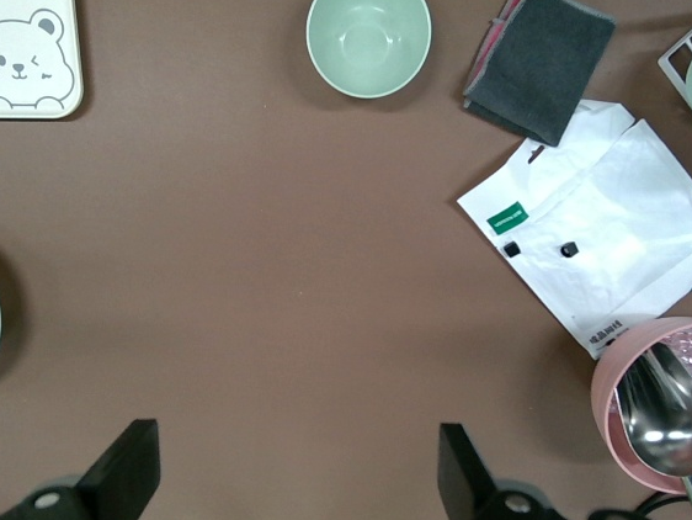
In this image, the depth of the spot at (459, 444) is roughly 13.2 centimetres.
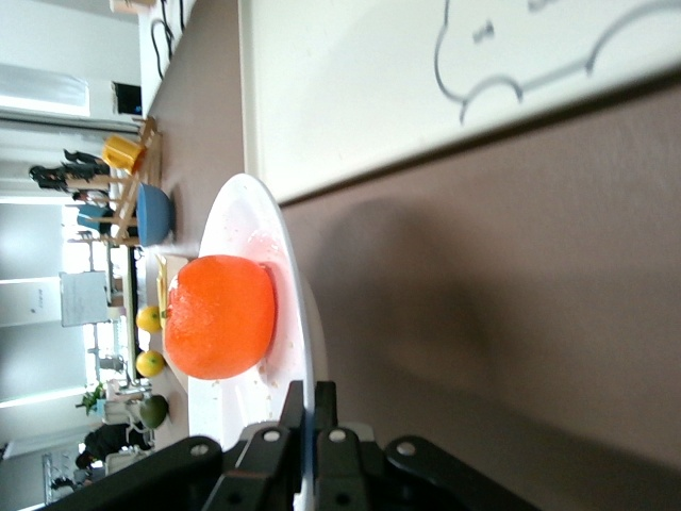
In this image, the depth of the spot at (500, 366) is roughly 17.9 centimetres.
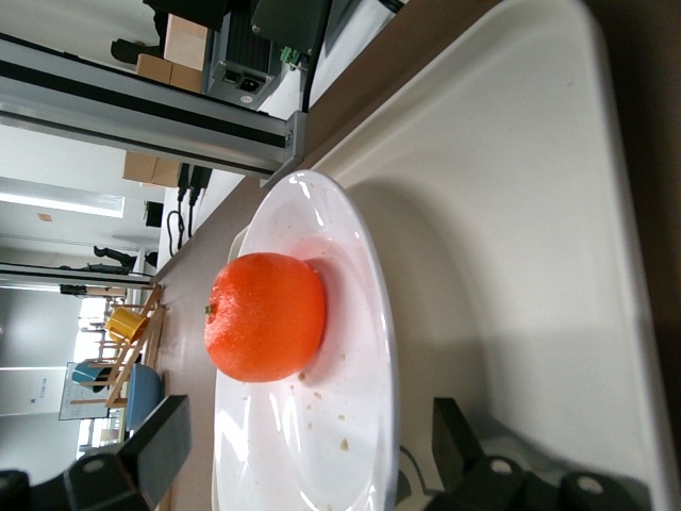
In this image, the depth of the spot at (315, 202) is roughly 21.4 centimetres.
